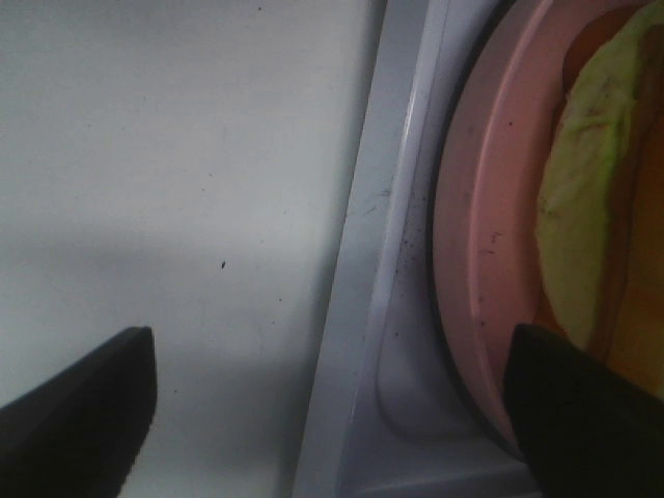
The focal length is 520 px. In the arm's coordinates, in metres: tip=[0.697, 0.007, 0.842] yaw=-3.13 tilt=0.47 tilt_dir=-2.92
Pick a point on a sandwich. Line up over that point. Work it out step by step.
Sandwich: at (586, 198)
Going straight down, the gripper lands at: (215, 247)
Gap right in the picture ≈ 0.123 m
Gap up in the picture ≈ 0.022 m
Picture right, in the arm's axes = (cos(yaw), sin(yaw)) = (cos(-3.13), sin(-3.13)) = (-1.000, -0.012)
Picture up, in the arm's axes = (-sin(yaw), cos(yaw)) = (0.012, -1.000)
Move = gap right × picture right + gap up × picture up = 0.123 × (-1.000, -0.012) + 0.022 × (0.012, -1.000) = (-0.123, -0.023) m
New position = tip + move = (0.697, 0.007) + (-0.123, -0.023) = (0.574, -0.016) m
Length of the move = √((-0.123)² + (-0.023)²) = 0.125 m
Lined up before the move (within 0.02 m)? 0.125 ≥ 0.02, so no
